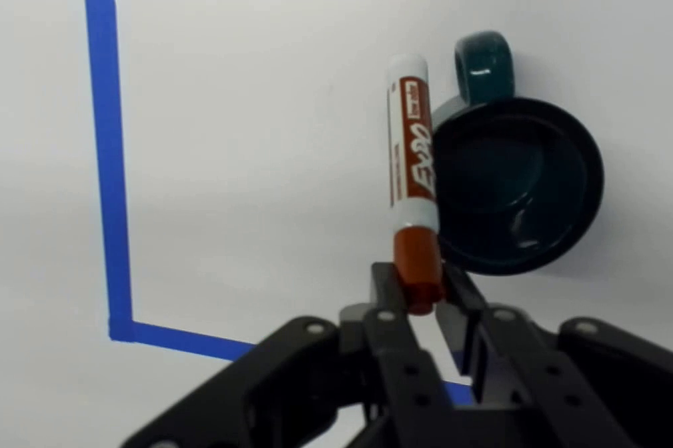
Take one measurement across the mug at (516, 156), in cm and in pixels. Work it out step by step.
Physical size: about 12.3 cm
Edge pixels: (508, 46), (526, 271)
Size in pixels = sqrt((526 - 508)^2 + (271 - 46)^2) = 226 px
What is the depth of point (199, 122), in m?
0.37
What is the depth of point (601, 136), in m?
0.33
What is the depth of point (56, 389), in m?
0.51
